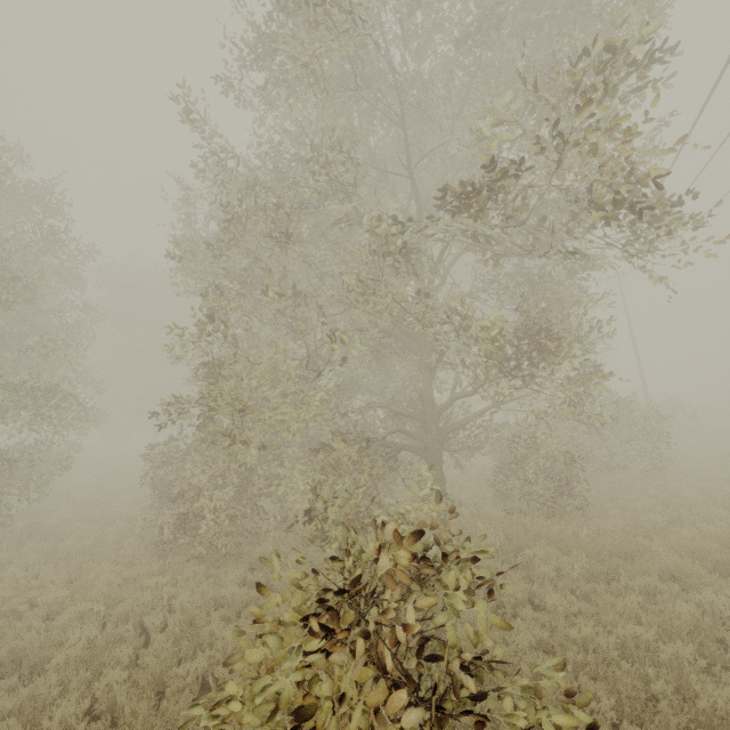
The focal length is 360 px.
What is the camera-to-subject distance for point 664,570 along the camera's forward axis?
26.9 ft

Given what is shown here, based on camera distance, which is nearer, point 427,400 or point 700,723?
point 700,723

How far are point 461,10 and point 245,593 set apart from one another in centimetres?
1431

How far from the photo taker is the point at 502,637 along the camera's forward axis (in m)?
6.42

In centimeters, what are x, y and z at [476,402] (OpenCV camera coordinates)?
(876, 292, 2875)

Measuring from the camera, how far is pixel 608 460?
16.4m

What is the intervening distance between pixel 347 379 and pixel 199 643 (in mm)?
8005

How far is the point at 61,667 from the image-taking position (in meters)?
6.30

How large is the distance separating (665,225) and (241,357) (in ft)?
25.9

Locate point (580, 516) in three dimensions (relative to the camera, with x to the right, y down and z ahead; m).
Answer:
(6.70, 4.71, 11.38)

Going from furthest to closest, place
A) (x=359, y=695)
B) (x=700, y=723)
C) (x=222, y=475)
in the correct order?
(x=222, y=475) → (x=700, y=723) → (x=359, y=695)

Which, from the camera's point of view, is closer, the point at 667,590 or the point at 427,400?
the point at 667,590

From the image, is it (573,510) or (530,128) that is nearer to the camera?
(530,128)

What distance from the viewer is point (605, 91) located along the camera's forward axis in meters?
3.76

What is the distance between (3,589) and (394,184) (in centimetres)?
1464

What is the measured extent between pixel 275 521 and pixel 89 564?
16.6 ft

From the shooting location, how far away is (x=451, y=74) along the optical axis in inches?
342

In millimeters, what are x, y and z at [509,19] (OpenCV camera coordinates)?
(3382, -8087, 8555)

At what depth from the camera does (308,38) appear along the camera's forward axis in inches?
270

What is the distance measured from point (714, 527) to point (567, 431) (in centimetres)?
608

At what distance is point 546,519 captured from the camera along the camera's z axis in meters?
10.6

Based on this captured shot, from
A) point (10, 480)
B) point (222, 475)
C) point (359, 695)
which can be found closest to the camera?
point (359, 695)
